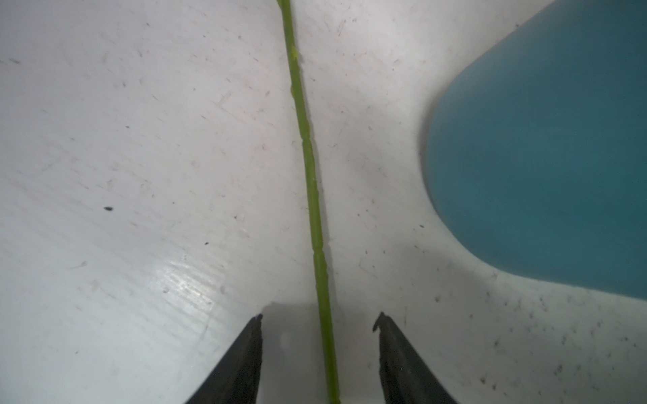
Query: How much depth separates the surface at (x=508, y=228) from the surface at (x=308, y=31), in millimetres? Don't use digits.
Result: Thirty-six millimetres
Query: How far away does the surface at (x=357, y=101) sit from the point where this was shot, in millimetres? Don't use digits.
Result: One hundred thirteen millimetres
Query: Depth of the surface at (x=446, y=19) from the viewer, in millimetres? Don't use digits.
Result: One hundred twenty-four millimetres
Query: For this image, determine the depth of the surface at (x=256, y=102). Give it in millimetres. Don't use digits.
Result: One hundred six millimetres
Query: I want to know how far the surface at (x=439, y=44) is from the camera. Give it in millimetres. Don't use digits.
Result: One hundred twenty-two millimetres
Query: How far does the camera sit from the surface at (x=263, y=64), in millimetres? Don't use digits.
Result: One hundred eight millimetres
